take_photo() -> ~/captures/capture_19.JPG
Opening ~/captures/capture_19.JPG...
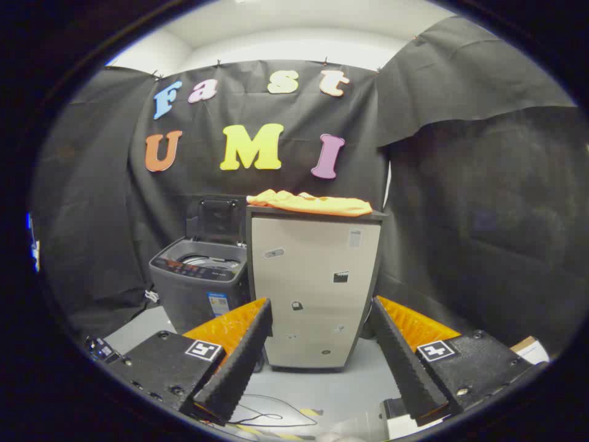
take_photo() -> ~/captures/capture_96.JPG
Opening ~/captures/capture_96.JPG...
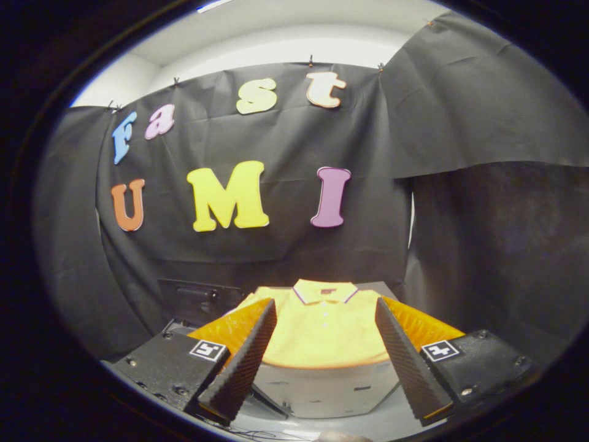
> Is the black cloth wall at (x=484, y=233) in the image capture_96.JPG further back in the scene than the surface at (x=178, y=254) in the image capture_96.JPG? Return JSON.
{"answer": false}
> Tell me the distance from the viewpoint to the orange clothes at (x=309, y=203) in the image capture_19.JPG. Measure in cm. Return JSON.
{"answer_cm": 54.0}
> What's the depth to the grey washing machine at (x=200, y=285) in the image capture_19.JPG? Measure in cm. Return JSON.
{"answer_cm": 54.0}
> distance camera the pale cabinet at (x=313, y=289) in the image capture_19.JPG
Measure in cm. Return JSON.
{"answer_cm": 55.9}
